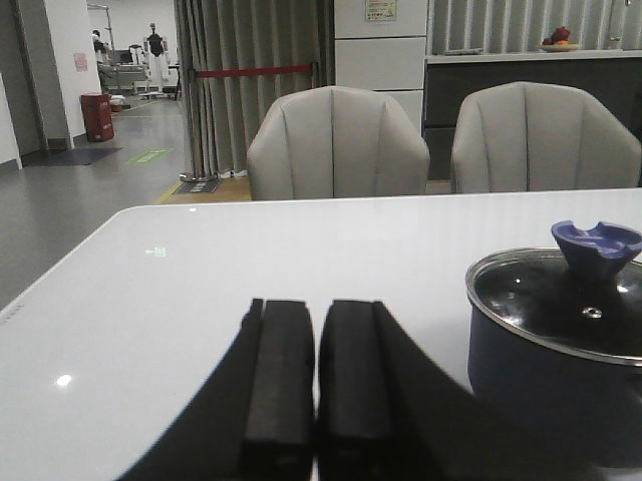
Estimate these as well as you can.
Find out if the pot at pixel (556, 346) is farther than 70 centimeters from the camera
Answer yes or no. No.
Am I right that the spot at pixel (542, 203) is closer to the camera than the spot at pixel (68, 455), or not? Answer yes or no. No.
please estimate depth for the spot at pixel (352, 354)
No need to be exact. It's about 9 centimeters away.
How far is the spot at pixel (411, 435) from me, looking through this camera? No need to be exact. Maybe 7 centimeters.
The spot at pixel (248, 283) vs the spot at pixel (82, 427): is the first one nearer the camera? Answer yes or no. No.
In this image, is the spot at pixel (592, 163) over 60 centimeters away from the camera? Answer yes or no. Yes.
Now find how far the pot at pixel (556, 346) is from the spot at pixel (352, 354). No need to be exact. Close to 26 centimeters.
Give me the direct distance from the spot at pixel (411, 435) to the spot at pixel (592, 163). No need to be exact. Estimated: 139 centimeters.
